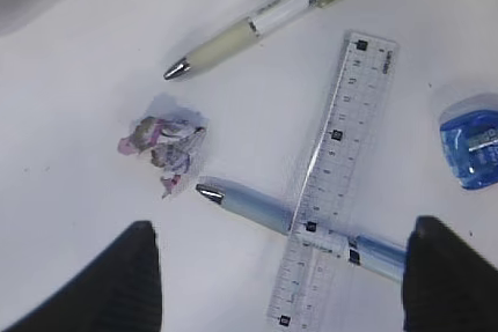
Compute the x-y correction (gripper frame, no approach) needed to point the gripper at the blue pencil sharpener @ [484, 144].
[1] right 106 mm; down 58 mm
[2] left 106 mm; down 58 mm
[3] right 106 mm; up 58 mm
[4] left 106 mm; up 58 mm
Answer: 1
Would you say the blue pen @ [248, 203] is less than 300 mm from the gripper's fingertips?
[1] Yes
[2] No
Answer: 1
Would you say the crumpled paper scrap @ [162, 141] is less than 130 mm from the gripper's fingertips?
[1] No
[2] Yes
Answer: 1
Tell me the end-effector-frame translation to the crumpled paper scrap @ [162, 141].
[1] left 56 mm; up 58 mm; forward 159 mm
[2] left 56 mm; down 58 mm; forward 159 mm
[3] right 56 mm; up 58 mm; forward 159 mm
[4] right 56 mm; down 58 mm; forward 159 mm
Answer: 2
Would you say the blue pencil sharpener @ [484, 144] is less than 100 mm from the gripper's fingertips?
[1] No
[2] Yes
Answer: 1
